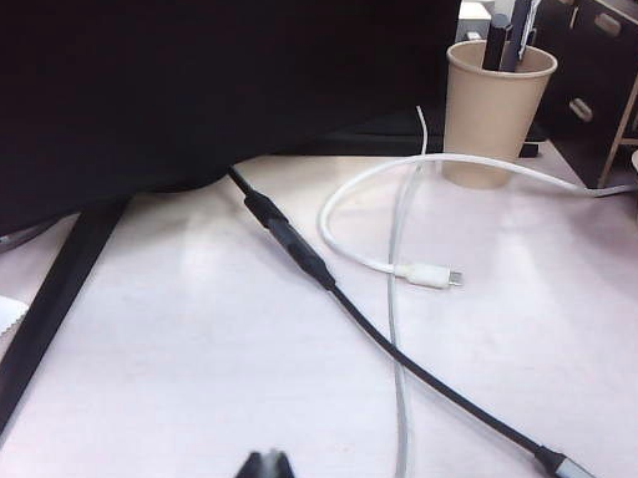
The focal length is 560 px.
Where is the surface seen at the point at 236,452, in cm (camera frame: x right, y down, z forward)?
(-3.5, 9.1, 24.0)

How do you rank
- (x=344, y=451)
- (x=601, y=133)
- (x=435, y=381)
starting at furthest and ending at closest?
(x=601, y=133) → (x=435, y=381) → (x=344, y=451)

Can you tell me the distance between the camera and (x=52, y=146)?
0.916 ft

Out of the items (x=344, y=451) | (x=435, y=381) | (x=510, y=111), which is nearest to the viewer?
(x=344, y=451)

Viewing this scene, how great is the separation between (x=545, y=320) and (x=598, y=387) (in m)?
0.048

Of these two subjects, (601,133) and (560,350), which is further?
(601,133)

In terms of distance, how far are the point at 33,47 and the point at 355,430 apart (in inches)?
8.63

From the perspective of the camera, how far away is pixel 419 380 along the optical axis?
0.275 metres

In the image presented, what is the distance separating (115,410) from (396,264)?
173mm

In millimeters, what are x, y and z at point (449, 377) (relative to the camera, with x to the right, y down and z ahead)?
(64, 68, 276)

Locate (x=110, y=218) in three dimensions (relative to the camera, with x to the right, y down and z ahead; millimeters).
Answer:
(-138, -14, 378)

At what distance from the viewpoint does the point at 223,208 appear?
0.397 metres

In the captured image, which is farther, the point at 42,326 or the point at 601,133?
the point at 601,133

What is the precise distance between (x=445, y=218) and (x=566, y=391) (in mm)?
155

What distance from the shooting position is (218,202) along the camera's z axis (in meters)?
0.403

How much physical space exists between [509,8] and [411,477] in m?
0.497

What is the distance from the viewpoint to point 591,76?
43.1 cm

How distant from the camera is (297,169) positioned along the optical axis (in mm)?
447

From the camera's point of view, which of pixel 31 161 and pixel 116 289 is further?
pixel 116 289

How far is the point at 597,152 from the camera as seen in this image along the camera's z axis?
42.3cm

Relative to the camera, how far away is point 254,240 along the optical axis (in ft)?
1.202

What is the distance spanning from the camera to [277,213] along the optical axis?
35.8 centimetres
